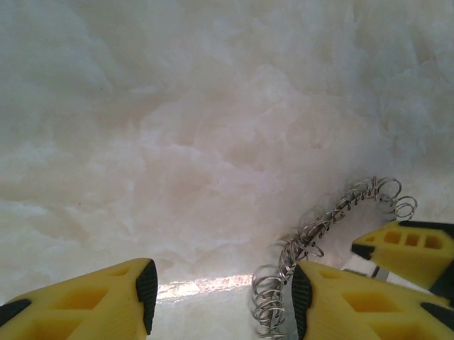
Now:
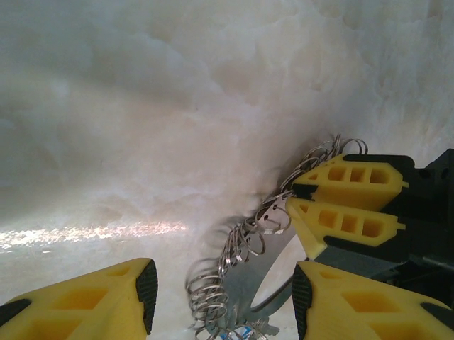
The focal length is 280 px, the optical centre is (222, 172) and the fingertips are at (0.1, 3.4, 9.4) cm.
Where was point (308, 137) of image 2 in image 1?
[320, 185]
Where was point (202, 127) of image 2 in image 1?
[224, 194]
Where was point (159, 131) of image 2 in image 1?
[193, 202]
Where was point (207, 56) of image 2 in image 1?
[218, 146]
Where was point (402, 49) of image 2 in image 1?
[400, 95]
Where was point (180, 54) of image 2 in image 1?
[199, 150]
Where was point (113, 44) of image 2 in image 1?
[157, 155]
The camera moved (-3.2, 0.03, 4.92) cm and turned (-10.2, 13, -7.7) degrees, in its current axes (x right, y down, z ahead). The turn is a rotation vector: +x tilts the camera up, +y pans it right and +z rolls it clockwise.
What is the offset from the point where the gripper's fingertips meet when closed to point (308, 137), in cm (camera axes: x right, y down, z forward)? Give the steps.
Same point in image 1: (320, 185)
Lens distortion: small
Corrected for the turn = (320, 185) rotated by (10.2, -13, 7.7) degrees = (254, 144)
Shift in x = 254 - 308 = -54 px
Pixels from centre = 254 - 222 = 32 px
Depth = (focal length * move right - pixels from centre * move ahead) / shift = (280 * (-3.2) - 32 * 4.92) / (-54) = (-896 - 157.44) / (-54) = -1053.44 / (-54) = 19.5 cm
Right of the camera = (x - centre x) * depth / focal length = (308 - 222) * 19.5 / 280 = 6.0 cm
Down from the camera = (y - centre y) * depth / focal length = (137 - 172) * 19.5 / 280 = -2.4 cm
Offset = (right, down, depth) - fingertips = (6.0, -2.4, 19.5) - (0.1, 3.4, 9.4) = (5.9, -5.8, 10.1) cm
Between the fingers? no
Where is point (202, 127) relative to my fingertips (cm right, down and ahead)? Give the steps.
Same point in image 1: (224, 194)
Lens distortion: small
Corrected for the turn = (224, 194) rotated by (10.2, -13, 7.7) degrees = (160, 140)
Shift in x = 160 - 202 = -42 px
Pixels from centre = 160 - 222 = -62 px
Depth = (focal length * move right - pixels from centre * move ahead) / shift = (280 * (-3.2) - (-62) * 4.92) / (-42) = (-896 - (-305.04)) / (-42) = -590.96 / (-42) = 14.1 cm
Right of the camera = (x - centre x) * depth / focal length = (202 - 222) * 14.1 / 280 = -1.0 cm
Down from the camera = (y - centre y) * depth / focal length = (127 - 172) * 14.1 / 280 = -2.3 cm
Offset = (right, down, depth) - fingertips = (-1.0, -2.3, 14.1) - (0.1, 3.4, 9.4) = (-1.1, -5.7, 4.7) cm
Between the fingers? no
